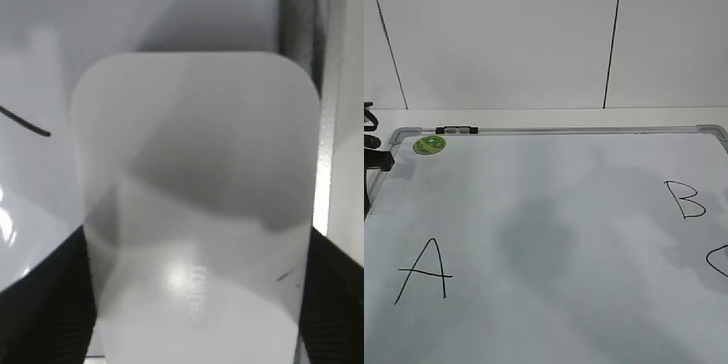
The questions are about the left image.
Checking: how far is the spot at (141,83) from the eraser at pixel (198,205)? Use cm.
I get 3 cm.

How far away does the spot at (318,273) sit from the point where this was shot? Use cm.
It's 9 cm away.

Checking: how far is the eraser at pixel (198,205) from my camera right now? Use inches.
That's 4 in.

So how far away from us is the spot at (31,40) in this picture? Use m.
Estimated at 0.11 m.

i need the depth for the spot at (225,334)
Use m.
0.11 m.

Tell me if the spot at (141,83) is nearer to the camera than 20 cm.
Yes.

